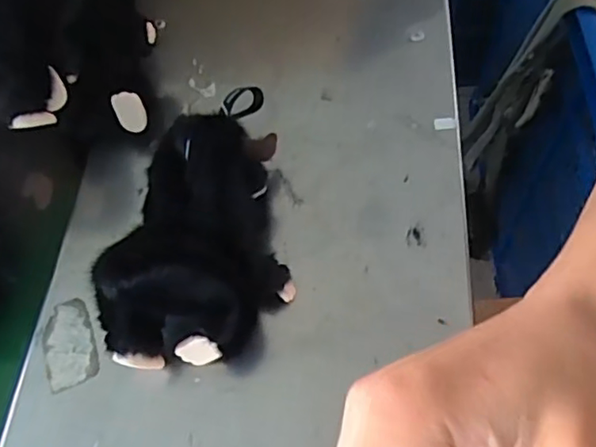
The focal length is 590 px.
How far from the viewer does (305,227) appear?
353 mm

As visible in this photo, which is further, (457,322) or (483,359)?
(457,322)

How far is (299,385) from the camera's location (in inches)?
12.07

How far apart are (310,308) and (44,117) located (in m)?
0.189

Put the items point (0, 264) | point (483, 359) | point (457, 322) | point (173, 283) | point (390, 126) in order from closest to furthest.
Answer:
point (483, 359) → point (173, 283) → point (457, 322) → point (0, 264) → point (390, 126)

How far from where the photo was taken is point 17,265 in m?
0.362

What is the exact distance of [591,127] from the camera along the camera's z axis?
26.68 inches

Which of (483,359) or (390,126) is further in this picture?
(390,126)

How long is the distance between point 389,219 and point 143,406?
172 millimetres

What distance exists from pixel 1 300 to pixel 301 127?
0.686ft

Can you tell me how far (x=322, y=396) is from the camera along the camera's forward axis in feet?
0.990

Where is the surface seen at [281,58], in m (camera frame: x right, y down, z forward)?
(-0.018, -0.186, 0.667)

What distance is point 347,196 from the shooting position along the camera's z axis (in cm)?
36.1

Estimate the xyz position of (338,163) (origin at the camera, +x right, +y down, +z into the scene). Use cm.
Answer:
(2.5, -3.8, 37.2)

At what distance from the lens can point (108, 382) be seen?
313 mm

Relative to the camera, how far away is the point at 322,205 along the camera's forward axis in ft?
1.181

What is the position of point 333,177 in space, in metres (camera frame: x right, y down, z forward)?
(0.022, -0.028, 0.366)

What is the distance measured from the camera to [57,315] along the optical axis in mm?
334

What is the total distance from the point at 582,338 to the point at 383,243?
0.560 feet

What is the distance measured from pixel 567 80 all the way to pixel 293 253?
556mm

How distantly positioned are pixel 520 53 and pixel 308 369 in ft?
2.113

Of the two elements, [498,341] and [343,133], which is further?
[343,133]

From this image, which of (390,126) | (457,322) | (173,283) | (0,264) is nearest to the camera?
(173,283)
